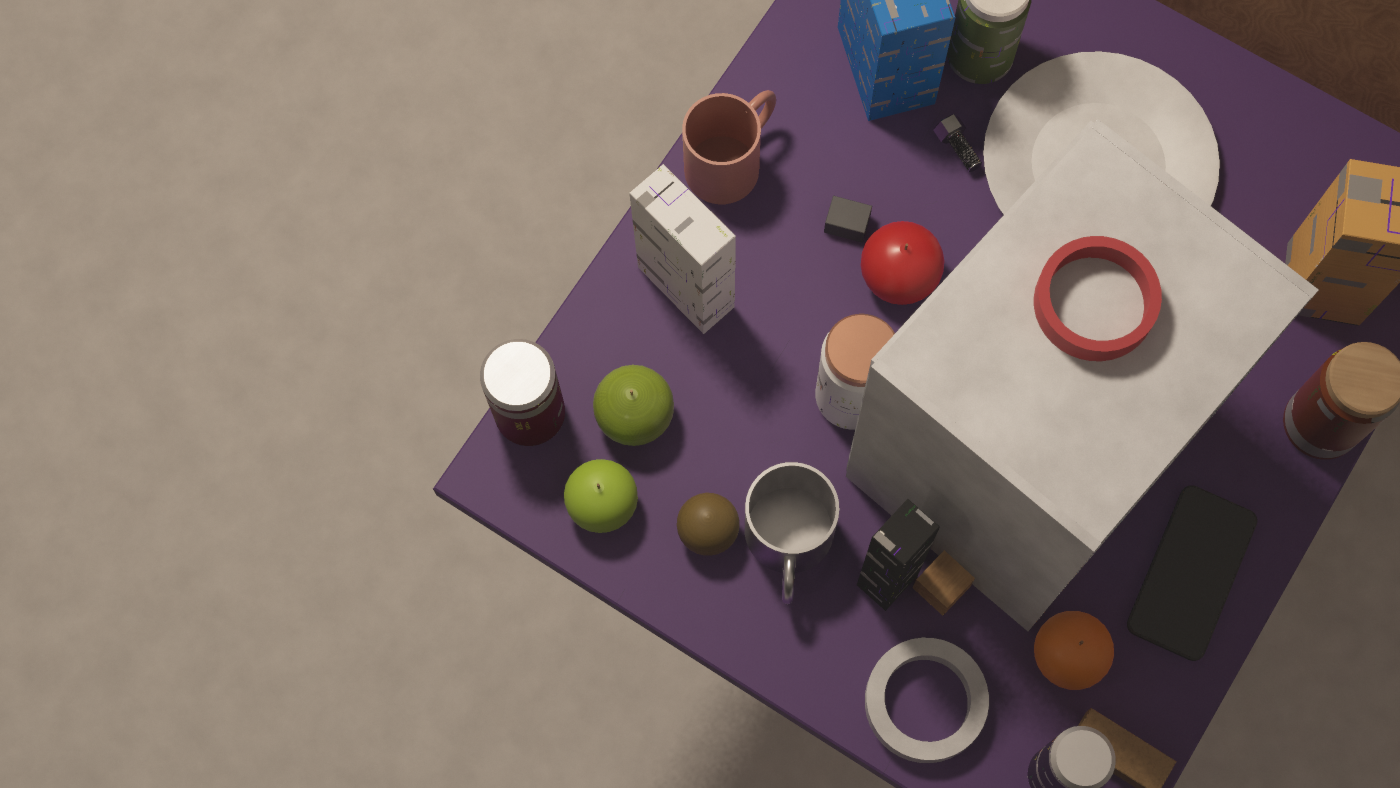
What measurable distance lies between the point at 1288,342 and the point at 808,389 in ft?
1.485

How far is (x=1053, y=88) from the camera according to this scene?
1905 mm

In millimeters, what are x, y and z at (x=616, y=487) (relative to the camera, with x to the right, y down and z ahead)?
(-74, 83, 1743)

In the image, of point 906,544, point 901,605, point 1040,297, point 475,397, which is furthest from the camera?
point 475,397

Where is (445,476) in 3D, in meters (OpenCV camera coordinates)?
(-0.235, 0.076, 1.808)

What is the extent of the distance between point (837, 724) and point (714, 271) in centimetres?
41.5

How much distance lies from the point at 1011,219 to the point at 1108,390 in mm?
155

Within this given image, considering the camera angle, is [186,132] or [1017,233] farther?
[186,132]

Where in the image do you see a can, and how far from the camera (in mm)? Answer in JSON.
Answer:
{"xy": [523, 392], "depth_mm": 1703}

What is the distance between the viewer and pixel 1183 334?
1496 millimetres

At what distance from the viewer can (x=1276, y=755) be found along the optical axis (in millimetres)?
2557

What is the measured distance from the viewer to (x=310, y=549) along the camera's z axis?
2654mm

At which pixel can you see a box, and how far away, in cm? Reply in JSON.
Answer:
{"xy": [1131, 753], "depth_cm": 170.1}

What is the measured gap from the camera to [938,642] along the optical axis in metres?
1.733

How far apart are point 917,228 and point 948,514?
0.979 ft

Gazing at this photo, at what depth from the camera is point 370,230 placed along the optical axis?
2.790 metres

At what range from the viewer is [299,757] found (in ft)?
8.436

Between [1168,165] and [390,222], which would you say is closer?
[1168,165]

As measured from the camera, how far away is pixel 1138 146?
74.55 inches
